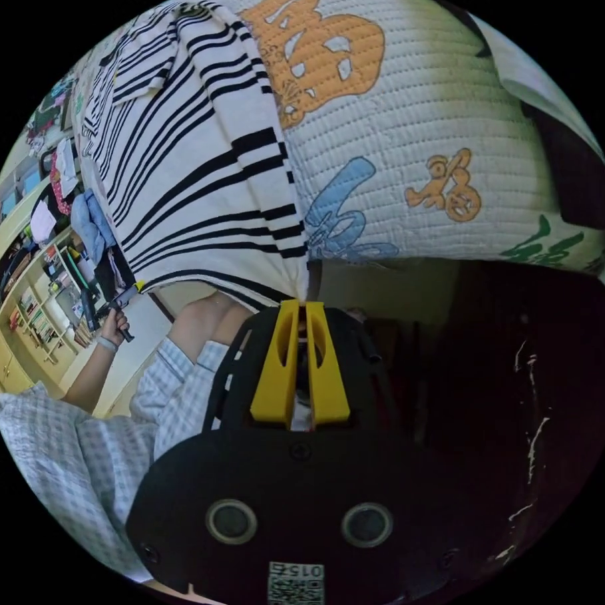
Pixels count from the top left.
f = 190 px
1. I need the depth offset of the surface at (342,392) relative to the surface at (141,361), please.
Looks like -206.4 cm.
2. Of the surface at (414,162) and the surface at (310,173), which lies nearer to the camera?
The nearer one is the surface at (414,162).
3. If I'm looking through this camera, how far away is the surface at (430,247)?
It's about 13.2 cm away.
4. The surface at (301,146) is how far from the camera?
Its depth is about 10.7 cm.
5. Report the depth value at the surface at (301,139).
It's 10.3 cm away.
